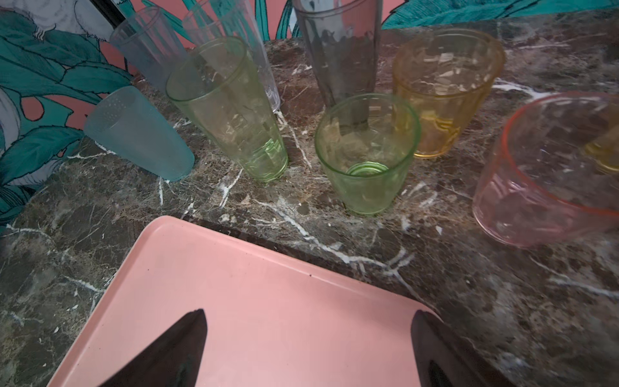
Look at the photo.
### Pushing the tall amber tumbler near (458,51) over toward the frosted tumbler near (125,124): left or right, camera view?
left

### Sweeping a sheet leftward across the whole view, which ends up covered first: the frosted tumbler near (125,124) or the tall amber tumbler near (458,51)?
the tall amber tumbler

